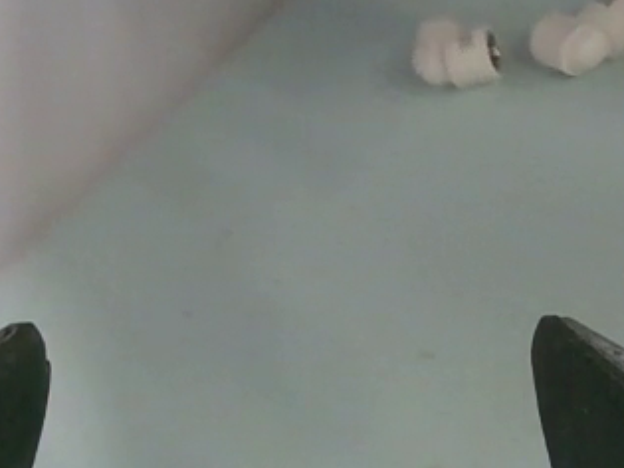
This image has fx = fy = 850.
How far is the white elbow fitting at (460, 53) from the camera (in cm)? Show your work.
Physical size ≈ 6.1 cm
Edges: (414, 47), (498, 59)
Size in pixels = √((498 - 414)² + (59 - 47)²) = 85 px
Distance = focal length × physical size / size in pixels = 850 × 6.1 / 85 = 61.0 cm
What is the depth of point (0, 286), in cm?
73.8
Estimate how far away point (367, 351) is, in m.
0.499
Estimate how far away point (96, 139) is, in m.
0.745
